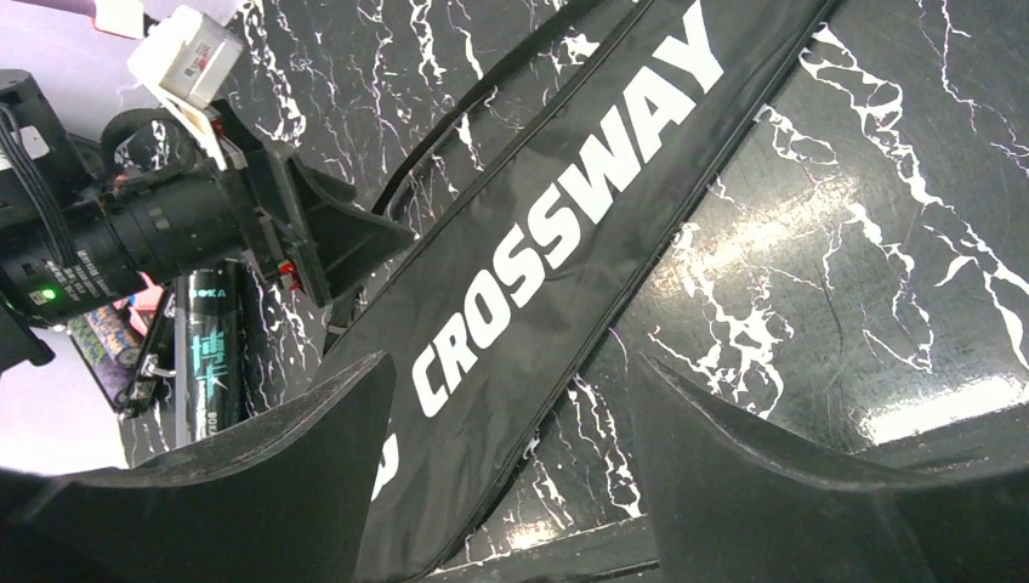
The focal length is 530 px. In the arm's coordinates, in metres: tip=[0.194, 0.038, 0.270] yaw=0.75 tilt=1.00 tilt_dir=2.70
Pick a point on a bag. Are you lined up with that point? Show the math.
Bag: pixel (494, 309)
Spot straight below the gripper: (695, 336)
Offset right in the image ≈ -0.170 m
Offset up in the image ≈ 0.020 m
Image right, in the arm's axes = (cos(yaw), sin(yaw)) = (cos(0.75), sin(0.75)) = (0.732, 0.682)
Image up, in the arm's axes = (-sin(yaw), cos(yaw)) = (-0.682, 0.732)
Move = offset right × image right + offset up × image up = -0.170 × (0.732, 0.682) + 0.020 × (-0.682, 0.732) = (-0.138, -0.101) m
Goal = tip + move = (0.194, 0.038) + (-0.138, -0.101) = (0.056, -0.063) m
Length of the move = √((-0.138)² + (-0.101)²) = 0.171 m
Lined up (within 0.02 m)? 0.171 ≥ 0.02, so no
